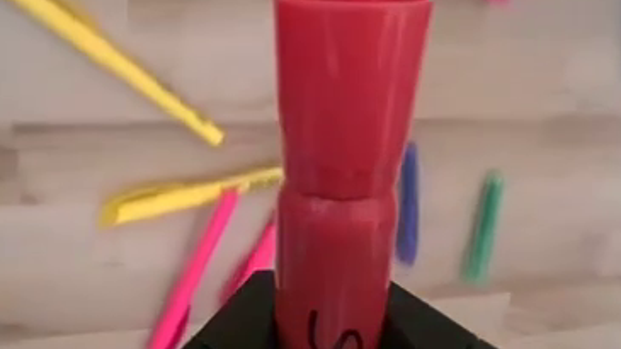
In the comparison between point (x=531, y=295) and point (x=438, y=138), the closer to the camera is point (x=438, y=138).
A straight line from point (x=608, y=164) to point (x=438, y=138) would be 5.7in long.
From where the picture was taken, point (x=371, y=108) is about 2.6in away.
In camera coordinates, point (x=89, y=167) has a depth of 11.5in.
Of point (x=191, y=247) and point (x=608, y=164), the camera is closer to point (x=191, y=247).
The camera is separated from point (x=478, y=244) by 15.8in.
